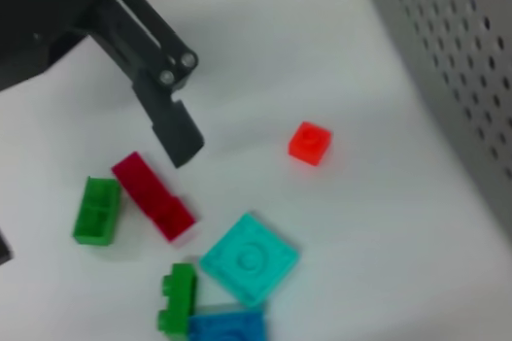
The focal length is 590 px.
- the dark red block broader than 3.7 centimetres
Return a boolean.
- false
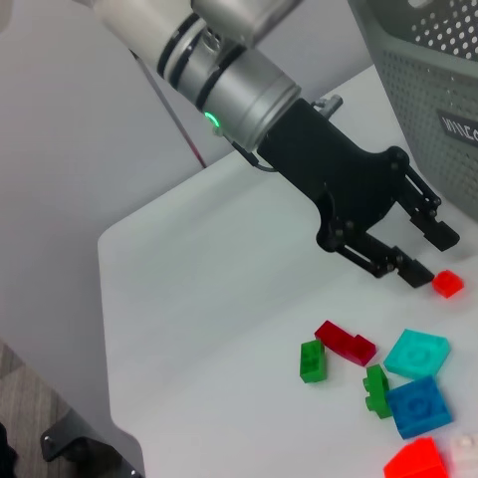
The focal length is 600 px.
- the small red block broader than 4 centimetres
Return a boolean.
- false
